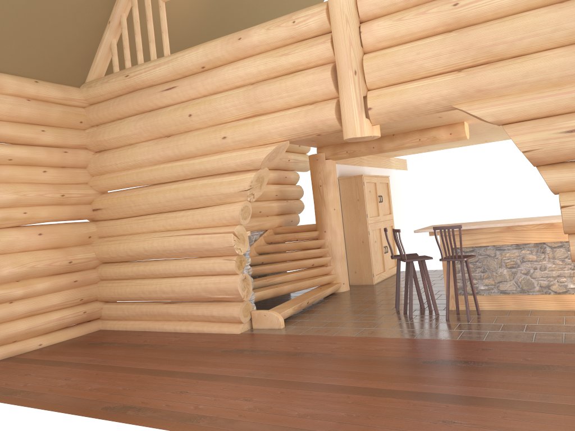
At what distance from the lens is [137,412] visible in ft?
15.3

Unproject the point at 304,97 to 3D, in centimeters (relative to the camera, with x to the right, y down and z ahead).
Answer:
(23, -162, 683)

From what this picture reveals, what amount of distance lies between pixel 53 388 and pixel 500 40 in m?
6.42

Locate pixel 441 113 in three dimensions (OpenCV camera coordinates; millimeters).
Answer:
(2435, -1610, 7867)

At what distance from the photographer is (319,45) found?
6.67m

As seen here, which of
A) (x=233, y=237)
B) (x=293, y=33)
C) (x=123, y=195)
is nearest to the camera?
(x=293, y=33)

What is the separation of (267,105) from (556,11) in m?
3.68

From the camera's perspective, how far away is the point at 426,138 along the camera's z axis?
30.5ft

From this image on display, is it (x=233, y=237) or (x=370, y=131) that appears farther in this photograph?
(x=233, y=237)

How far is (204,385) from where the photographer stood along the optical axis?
5249mm

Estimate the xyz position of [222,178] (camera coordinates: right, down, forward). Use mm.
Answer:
(-1000, -567, 7676)

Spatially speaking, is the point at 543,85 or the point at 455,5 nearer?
the point at 543,85

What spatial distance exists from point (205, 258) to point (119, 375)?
7.83 feet

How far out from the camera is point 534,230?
697cm

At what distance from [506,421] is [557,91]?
3511mm

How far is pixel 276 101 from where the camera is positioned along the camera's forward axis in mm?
7031

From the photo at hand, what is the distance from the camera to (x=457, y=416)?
12.7 ft

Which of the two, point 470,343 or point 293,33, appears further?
point 293,33

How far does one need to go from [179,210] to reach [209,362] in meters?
2.98

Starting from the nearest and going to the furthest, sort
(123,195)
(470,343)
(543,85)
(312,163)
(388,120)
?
(543,85)
(470,343)
(388,120)
(123,195)
(312,163)

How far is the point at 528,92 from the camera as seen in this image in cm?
550

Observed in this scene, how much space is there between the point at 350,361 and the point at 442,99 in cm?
323

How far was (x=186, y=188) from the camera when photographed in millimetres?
7973
